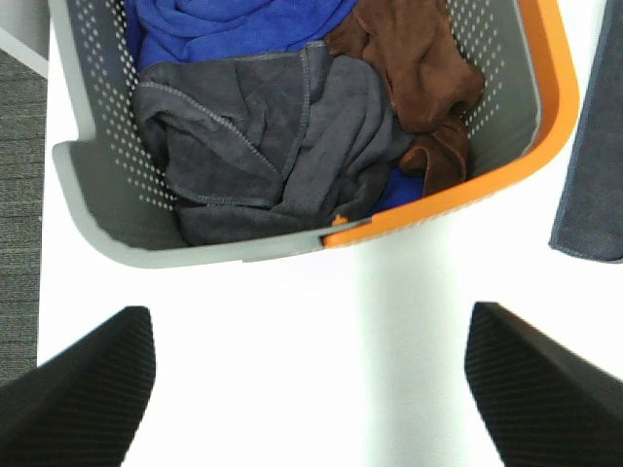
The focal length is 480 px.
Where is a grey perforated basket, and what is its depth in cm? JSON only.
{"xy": [118, 197], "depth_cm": 28.0}
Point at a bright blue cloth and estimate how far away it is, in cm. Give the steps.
Pixel: (178, 31)
Endpoints: (127, 35), (324, 35)
Apparent size = 324 - 127 = 197 px
Real size: about 16.3 cm
Distance from the camera = focal length * real size / apparent size = 480 * 16.3 / 197 = 39.7 cm
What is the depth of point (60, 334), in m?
0.430
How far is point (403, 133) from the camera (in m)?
0.359
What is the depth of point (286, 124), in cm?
39.0
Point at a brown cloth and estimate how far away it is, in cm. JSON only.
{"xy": [403, 36], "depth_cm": 37.0}
